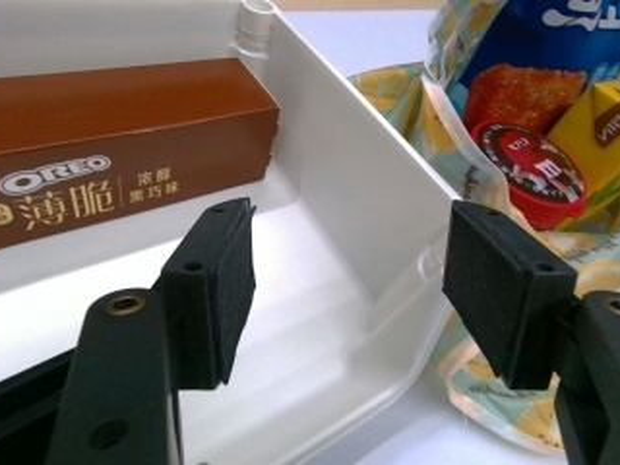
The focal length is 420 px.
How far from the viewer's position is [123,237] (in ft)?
0.69

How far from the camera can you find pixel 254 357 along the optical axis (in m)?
0.19

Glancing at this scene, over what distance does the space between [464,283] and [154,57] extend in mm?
202

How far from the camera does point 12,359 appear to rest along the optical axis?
166 millimetres

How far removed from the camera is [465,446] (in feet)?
0.61

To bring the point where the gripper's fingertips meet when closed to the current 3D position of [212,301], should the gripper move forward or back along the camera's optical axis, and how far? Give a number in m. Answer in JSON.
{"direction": "back", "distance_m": 0.036}

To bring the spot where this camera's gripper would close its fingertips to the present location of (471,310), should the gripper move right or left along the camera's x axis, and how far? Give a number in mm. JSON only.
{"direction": "right", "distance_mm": 24}

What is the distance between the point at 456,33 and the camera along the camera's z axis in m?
0.20

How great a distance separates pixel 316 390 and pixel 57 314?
11.5cm

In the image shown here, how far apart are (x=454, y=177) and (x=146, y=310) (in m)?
0.13

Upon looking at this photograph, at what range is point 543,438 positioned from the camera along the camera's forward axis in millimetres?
181

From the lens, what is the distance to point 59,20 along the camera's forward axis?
0.626 feet

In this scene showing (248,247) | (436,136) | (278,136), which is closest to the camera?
(248,247)

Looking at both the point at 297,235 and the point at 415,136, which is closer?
the point at 415,136

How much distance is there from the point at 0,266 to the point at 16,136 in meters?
0.06

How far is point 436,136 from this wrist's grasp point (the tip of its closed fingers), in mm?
83

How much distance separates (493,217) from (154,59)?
19.9 cm

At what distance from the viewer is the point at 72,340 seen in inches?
6.90

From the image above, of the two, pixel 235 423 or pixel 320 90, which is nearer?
pixel 235 423

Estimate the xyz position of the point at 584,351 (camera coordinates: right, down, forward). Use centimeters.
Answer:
(4.5, 1.9, 6.6)

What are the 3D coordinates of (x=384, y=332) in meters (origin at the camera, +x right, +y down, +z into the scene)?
(0.032, 0.042, 0.178)

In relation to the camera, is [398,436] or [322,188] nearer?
[398,436]

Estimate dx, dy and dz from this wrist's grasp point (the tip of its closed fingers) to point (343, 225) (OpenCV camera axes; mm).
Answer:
(5, -11, 111)

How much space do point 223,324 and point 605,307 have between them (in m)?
0.07

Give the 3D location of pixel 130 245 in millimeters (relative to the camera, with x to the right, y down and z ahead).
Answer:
(-87, 6, 208)

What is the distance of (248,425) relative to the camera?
0.561 feet

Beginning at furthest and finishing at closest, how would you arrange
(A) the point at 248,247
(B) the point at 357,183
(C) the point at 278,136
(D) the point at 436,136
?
1. (C) the point at 278,136
2. (B) the point at 357,183
3. (D) the point at 436,136
4. (A) the point at 248,247
